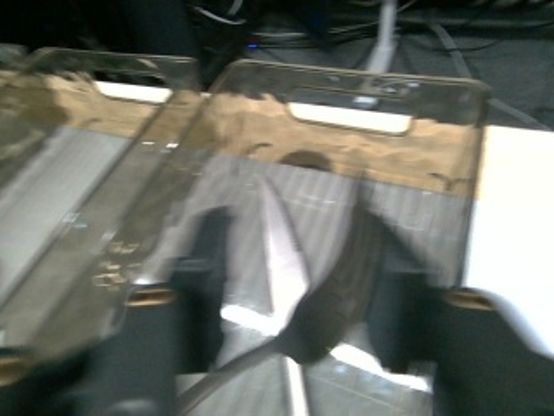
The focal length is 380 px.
**Question:** Is the dark spoon at x=338, y=293 at a shallower depth than the spot at x=348, y=120?
**Answer:** Yes.

**Question:** Which has the lower depth value, the spot at x=49, y=127 or the spot at x=463, y=59? Answer in a sentence.
**Answer:** The spot at x=49, y=127 is nearer the lens.

**Question:** Estimate how far from the lens the spot at x=409, y=210 is. Answer in a sentence.
**Answer:** The depth is 10.0 inches.

